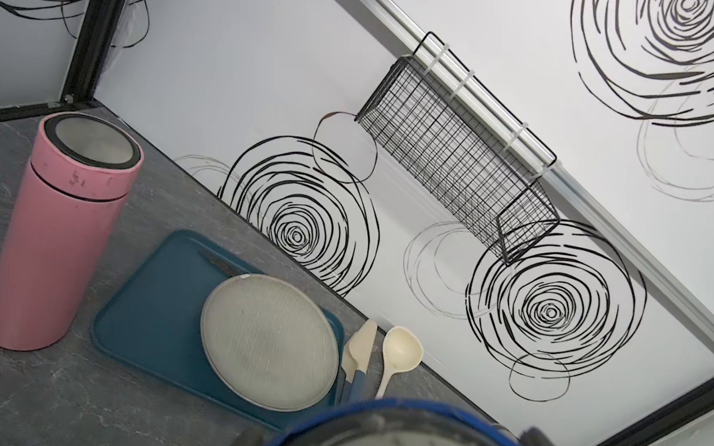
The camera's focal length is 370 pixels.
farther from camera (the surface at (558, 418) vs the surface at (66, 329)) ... the surface at (558, 418)
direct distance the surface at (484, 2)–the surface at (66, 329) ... 62.8 centimeters
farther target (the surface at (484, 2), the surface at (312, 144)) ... the surface at (312, 144)
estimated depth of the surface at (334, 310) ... 68.2 centimeters
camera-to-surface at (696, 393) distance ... 64.1 centimeters
